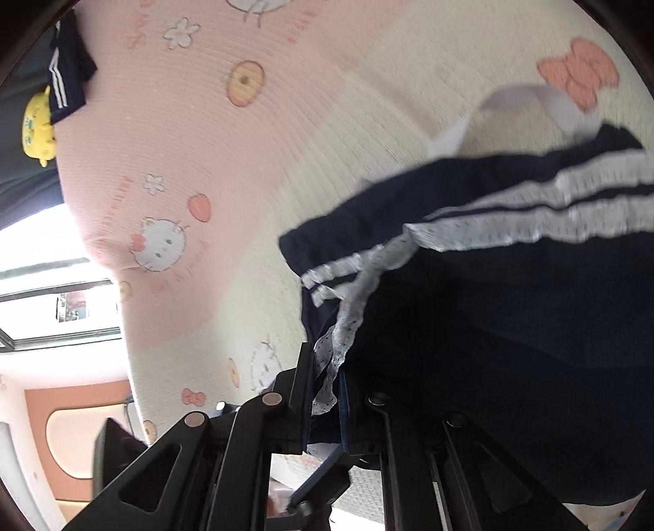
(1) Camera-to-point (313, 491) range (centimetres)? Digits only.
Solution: 6.7
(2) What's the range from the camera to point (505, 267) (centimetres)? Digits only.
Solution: 7.9
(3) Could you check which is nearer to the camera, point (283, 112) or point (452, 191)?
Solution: point (452, 191)
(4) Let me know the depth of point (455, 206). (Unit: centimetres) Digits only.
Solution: 8.7
